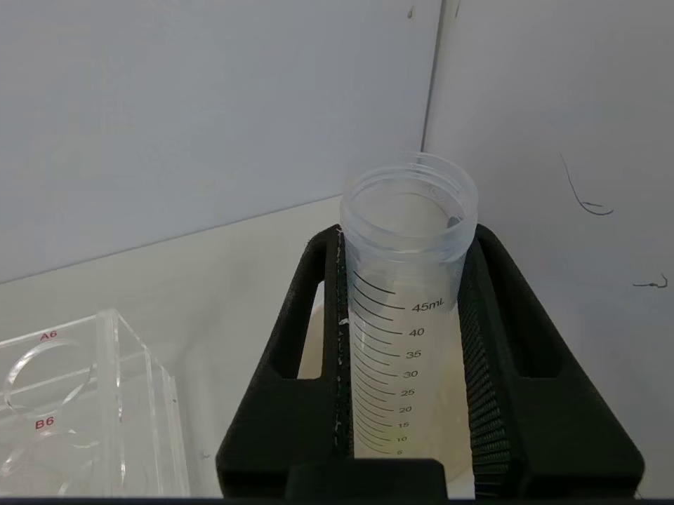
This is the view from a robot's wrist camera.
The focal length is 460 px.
Let me know the depth of point [283, 150].
Answer:
~28.6 cm
Estimate the camera's range to point [607, 66].
Answer:
~15.7 cm
If I drew a straight line from point [607, 66] to point [564, 147], how long would it be?
Answer:
~3.9 cm
